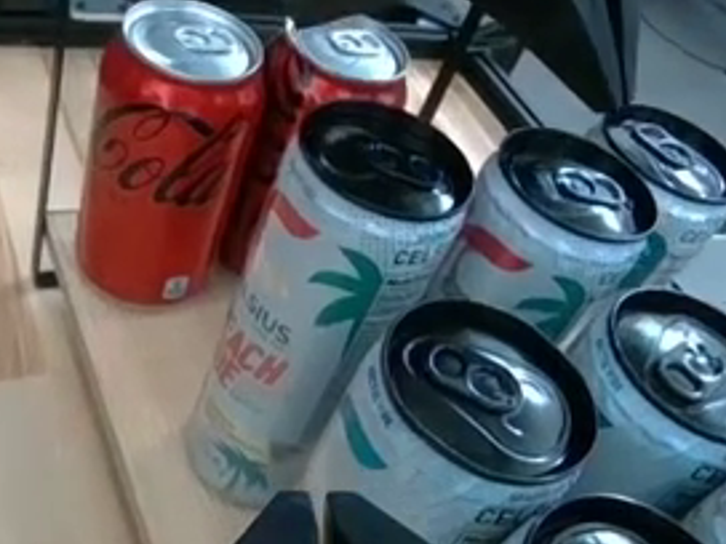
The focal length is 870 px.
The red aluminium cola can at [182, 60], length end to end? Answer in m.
around 0.124 m
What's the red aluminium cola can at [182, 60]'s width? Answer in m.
around 0.059 m
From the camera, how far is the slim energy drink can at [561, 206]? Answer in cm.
around 26.2 cm
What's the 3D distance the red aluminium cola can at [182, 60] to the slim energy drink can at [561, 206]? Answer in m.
around 0.144 m
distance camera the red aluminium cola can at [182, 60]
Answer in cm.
around 31.4 cm
